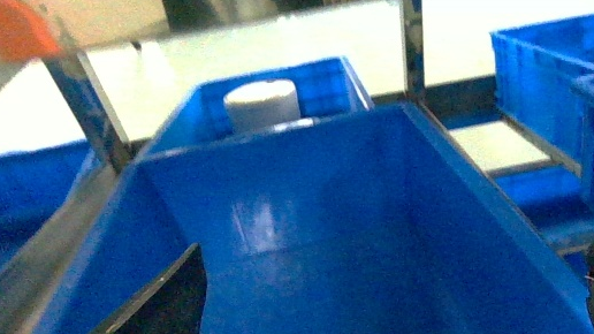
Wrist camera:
Please estimate how far the blue tub at (383, 297) lies ahead of the gripper tips along its pointing axis. -> Around 30.6cm forward.
Is the blue tub at (383, 297) higher or lower than the gripper's aim point in the wrist camera, and by what distance? -> 32.5cm down.
